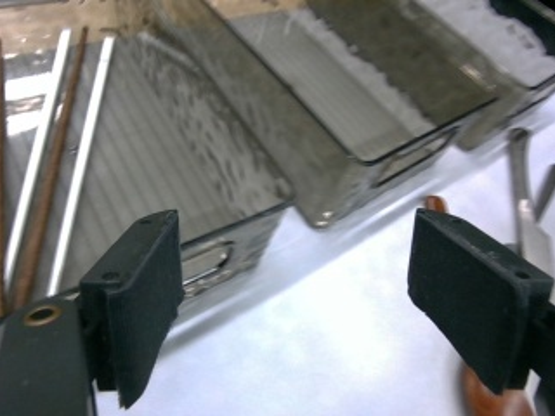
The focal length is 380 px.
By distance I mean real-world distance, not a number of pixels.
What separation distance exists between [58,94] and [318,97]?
212 millimetres

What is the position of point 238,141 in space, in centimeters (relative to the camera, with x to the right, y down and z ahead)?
(-2.2, -3.8, 21.2)

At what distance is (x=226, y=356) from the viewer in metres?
0.21

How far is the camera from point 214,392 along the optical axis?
19.6cm

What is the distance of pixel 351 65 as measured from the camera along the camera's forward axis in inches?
14.65

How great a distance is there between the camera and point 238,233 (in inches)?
6.82

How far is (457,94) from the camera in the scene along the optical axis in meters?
0.30

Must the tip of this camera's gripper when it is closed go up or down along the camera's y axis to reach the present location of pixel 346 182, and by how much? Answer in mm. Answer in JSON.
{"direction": "up", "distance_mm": 22}

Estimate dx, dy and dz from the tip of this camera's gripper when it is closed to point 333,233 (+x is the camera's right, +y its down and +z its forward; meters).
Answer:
(0.034, 0.010, 0.156)

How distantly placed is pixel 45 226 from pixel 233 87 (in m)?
0.15

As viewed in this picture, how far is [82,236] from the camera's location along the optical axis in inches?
8.69

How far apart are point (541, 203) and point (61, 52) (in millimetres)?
426

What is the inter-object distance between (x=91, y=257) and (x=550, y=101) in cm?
50.3

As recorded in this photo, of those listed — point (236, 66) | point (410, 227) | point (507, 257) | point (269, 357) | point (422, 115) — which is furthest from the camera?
point (422, 115)

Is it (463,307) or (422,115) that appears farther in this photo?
(422,115)

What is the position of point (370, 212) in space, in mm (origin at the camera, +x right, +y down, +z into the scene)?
(70, 3, 288)

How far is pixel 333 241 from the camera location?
26.5 cm

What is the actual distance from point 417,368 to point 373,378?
0.100ft

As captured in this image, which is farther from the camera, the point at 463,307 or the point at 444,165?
the point at 444,165

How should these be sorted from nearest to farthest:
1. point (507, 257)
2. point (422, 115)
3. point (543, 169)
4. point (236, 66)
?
point (507, 257)
point (236, 66)
point (422, 115)
point (543, 169)

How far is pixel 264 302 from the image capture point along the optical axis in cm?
22.9

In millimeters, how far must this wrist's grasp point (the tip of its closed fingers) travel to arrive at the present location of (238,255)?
94

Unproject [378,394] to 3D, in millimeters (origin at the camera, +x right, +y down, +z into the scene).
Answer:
(58, 107, 217)

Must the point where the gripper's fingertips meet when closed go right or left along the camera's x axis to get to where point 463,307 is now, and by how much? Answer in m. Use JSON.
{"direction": "right", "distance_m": 0.034}

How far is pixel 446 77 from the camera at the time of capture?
0.988 feet

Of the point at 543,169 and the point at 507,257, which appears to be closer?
the point at 507,257

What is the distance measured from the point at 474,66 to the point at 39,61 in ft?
1.14
